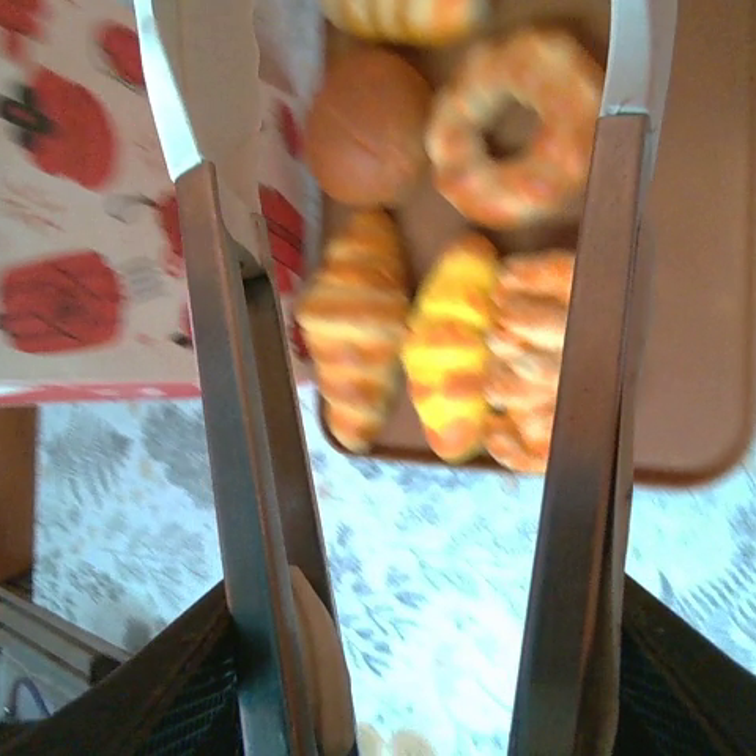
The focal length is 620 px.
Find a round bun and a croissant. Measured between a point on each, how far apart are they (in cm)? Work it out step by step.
Round bun: at (366, 122), depth: about 35.7 cm
Croissant: at (352, 311), depth: about 36.6 cm
Offset in the image plane: about 11.0 cm
Depth offset = 36.6 - 35.7 = 0.9 cm
Total distance = sqrt(offset in the image plane^2 + depth offset^2) = sqrt(11.0^2 + 0.9^2) = 11.0 cm
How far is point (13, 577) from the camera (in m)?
0.73
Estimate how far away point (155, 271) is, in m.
0.32
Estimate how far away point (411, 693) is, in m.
0.40
